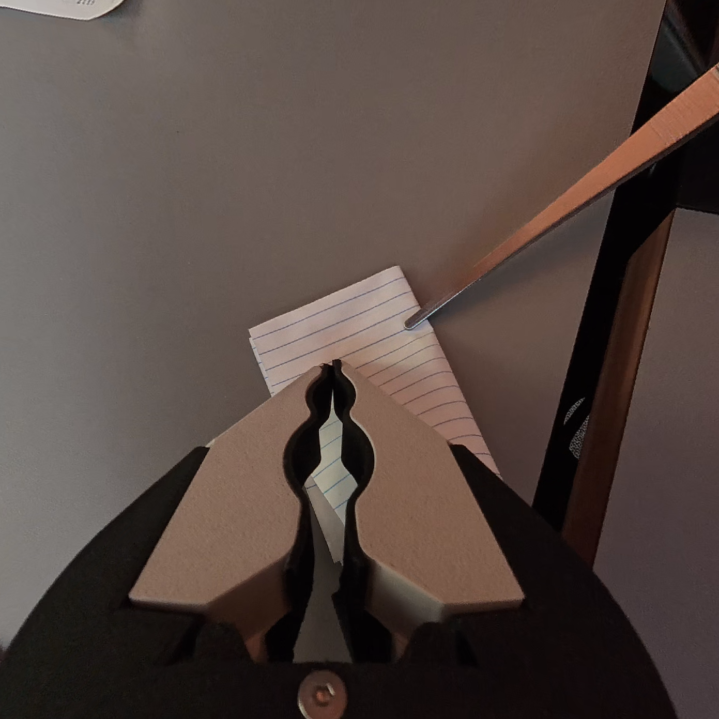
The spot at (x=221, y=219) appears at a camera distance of 19 centimetres.
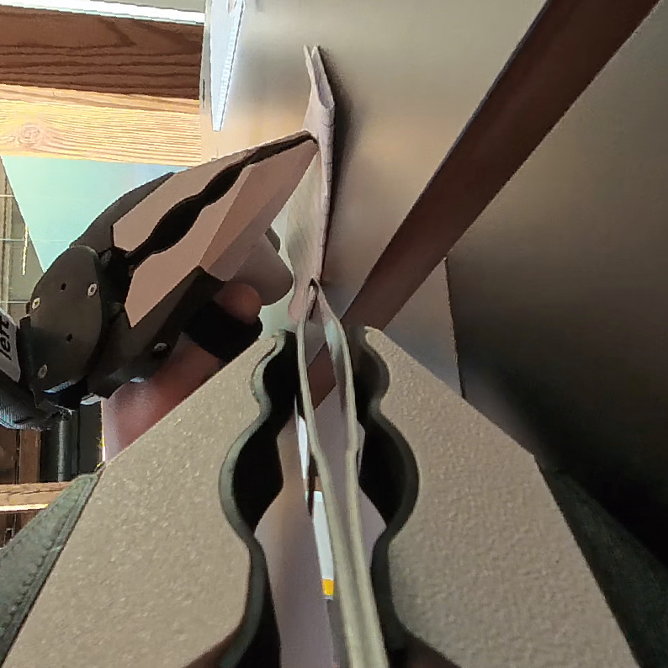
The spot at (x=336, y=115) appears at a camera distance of 24 centimetres.
